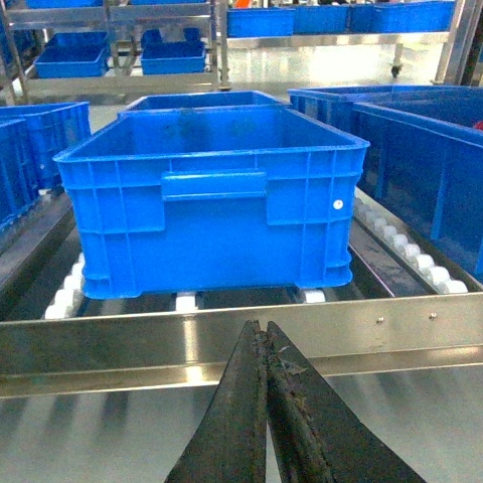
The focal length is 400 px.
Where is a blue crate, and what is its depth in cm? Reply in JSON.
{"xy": [231, 198], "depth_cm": 41.7}
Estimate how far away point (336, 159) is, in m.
0.398
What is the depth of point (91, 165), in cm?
39.3
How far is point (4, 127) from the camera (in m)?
0.712
